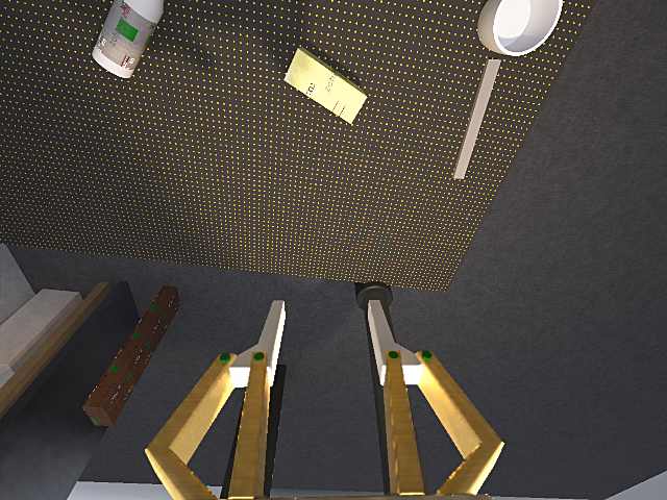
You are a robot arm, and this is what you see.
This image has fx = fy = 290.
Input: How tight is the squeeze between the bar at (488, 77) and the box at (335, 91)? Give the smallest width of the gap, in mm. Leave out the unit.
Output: 186
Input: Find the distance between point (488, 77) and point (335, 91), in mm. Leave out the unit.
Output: 250
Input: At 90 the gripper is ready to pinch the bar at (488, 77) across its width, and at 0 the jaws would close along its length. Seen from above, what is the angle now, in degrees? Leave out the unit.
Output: 88
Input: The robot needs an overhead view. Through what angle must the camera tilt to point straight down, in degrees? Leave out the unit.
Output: 36
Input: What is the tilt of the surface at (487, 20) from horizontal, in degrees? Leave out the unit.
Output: 87
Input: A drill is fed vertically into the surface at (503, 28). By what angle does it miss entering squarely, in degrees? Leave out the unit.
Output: 0
